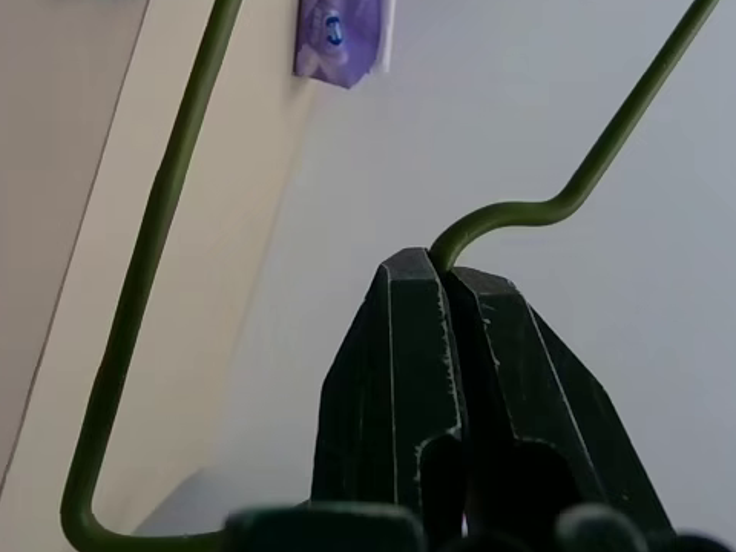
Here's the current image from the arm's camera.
> How far is the surface at [57, 336] located from the surface at [97, 411]?
The distance is about 28.6 cm.
> The surface at [74, 92] or the surface at [57, 336]: which one is nearer the camera?
The surface at [74, 92] is the nearer one.
> What's the depth to the surface at [97, 411]?
Roughly 8.7 cm.
> Where along the depth axis is the surface at [459, 141], counting from the camera?
66.8 cm or so.
> How far is the surface at [34, 266] from me, looking through this camera?
It's roughly 29.9 cm from the lens.
> Work out how far the surface at [197, 440] is from the camera's viewpoint.
Maybe 69.2 cm.
